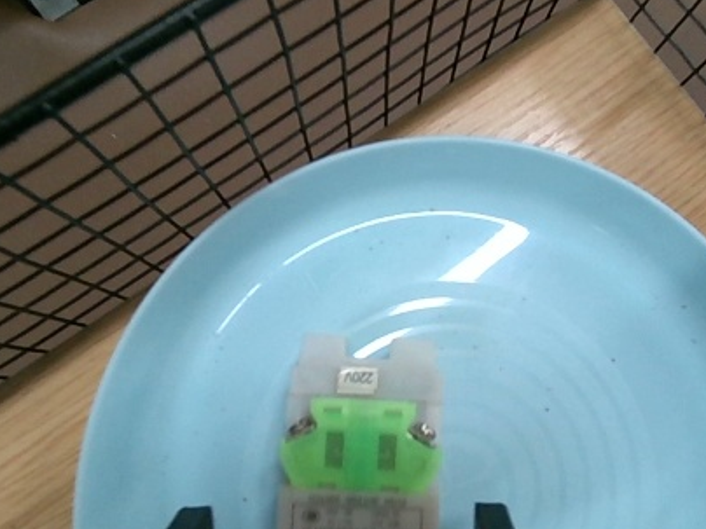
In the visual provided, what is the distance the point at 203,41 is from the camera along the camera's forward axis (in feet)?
0.433

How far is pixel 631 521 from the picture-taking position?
0.604 feet

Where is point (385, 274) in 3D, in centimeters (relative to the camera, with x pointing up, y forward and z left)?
(-0.3, 19.5, -0.9)

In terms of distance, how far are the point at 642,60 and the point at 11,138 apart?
187mm

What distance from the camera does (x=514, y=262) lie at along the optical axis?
19.8 cm

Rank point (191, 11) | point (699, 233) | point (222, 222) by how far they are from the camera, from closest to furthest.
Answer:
point (191, 11)
point (222, 222)
point (699, 233)

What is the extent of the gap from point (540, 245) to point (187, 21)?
12.0cm

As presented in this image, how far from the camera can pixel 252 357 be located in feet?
0.614

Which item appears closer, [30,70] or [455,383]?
[455,383]

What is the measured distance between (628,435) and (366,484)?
8.1cm

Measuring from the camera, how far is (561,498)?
0.608ft

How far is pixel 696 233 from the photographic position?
187 millimetres

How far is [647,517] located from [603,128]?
11.8 cm

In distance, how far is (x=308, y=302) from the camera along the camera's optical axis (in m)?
0.192

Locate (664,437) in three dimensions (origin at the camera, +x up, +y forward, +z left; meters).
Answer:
(-0.050, 0.188, -0.090)

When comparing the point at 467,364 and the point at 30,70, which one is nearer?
the point at 467,364

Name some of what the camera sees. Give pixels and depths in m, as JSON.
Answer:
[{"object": "plate", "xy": [645, 381], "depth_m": 0.191}, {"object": "red button", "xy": [357, 474], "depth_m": 0.162}]

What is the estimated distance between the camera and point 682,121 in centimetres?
21.2
